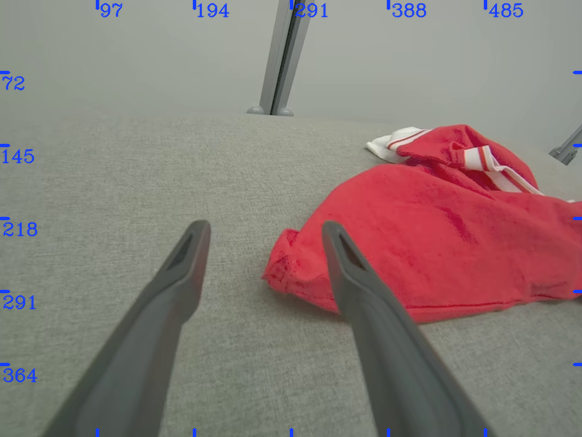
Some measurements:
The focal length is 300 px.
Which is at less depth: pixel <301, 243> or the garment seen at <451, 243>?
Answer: pixel <301, 243>
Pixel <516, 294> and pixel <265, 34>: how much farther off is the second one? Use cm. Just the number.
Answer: 33.2
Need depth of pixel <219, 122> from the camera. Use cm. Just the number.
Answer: 31.3
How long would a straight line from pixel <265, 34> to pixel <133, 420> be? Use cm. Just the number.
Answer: 61.8
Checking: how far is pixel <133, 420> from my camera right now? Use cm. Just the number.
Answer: 5.3
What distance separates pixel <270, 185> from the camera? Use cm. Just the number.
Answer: 24.4
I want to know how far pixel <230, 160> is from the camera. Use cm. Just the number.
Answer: 25.9
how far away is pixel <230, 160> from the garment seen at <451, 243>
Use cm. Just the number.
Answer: 18.4
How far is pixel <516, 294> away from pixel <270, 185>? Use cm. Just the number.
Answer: 19.1
